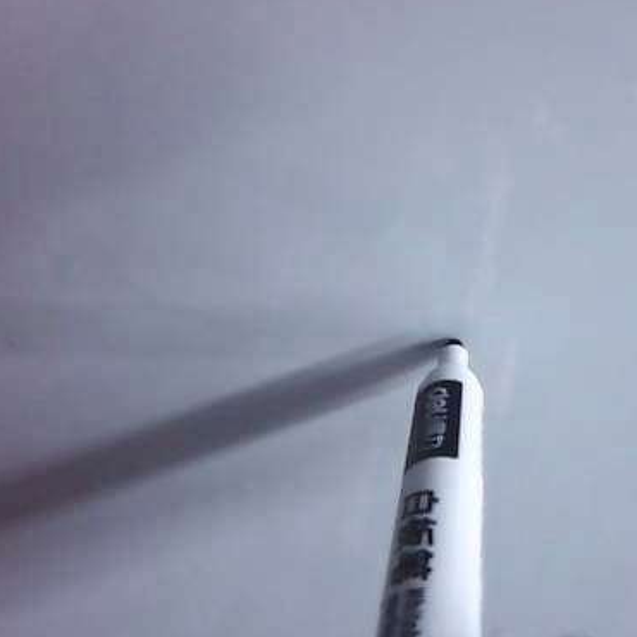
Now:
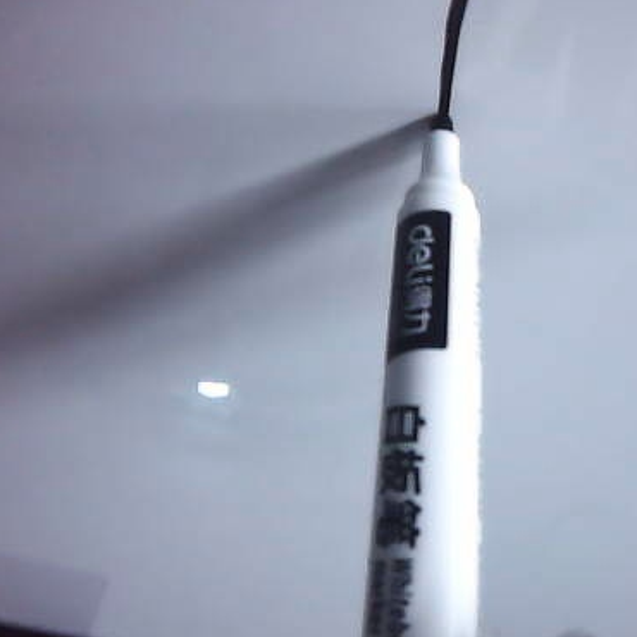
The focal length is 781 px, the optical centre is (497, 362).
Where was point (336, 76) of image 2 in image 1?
[329, 541]
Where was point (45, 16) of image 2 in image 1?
[149, 517]
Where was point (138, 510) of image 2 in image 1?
out of view
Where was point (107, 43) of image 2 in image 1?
[186, 529]
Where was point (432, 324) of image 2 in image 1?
moved
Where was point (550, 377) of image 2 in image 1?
out of view
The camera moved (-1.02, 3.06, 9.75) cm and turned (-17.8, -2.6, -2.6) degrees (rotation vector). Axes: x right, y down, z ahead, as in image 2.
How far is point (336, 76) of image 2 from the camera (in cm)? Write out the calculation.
Match in image 1: (329, 541)
Lens distortion: small
Without the rotation = (329, 541) rotated by (17.8, 2.6, 2.6) degrees = (367, 288)
Disparity in y = 288 - 76 = 212 px
Pixels from centre = 288 - 362 = -74 px
Depth = (focal length × move down - pixels from centre × move ahead) / disparity = (781 × 3.06 - (-74) × 9.75) / 212 = (2389.86 - (-721.5)) / 212 = 3111.36 / 212 = 14.7 cm
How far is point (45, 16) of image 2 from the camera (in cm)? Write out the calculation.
Match in image 1: (149, 517)
Lens distortion: small
Without the rotation = (149, 517) rotated by (17.8, 2.6, 2.6) degrees = (193, 257)
Disparity in y = 257 - 16 = 241 px
Pixels from centre = 257 - 362 = -105 px
Depth = (focal length × move down - pixels from centre × move ahead) / disparity = (781 × 3.06 - (-105) × 9.75) / 241 = (2389.86 - (-1023.75)) / 241 = 3413.61 / 241 = 14.2 cm
